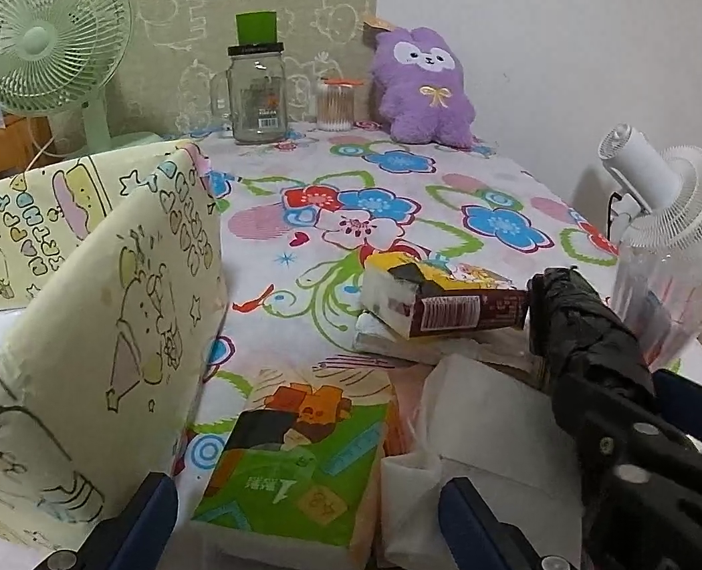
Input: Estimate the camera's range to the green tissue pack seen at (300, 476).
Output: 112mm
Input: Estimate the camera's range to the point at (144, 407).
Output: 110mm
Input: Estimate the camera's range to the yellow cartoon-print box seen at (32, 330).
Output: 64mm
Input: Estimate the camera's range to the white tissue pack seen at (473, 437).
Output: 128mm
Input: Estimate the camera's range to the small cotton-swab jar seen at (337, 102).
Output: 571mm
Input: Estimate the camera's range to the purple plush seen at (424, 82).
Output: 528mm
